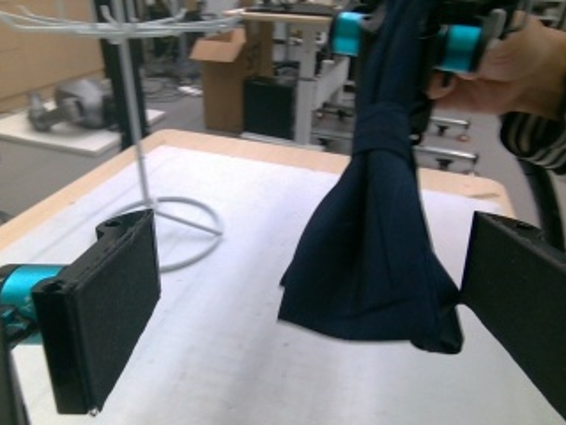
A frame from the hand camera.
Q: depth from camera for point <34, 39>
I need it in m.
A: 2.55
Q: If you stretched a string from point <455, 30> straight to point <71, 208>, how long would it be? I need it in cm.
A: 44
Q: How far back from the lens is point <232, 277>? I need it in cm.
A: 36
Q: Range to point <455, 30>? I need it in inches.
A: 7
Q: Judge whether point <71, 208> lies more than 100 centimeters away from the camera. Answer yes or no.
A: no
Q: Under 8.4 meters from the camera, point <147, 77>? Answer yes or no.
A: yes
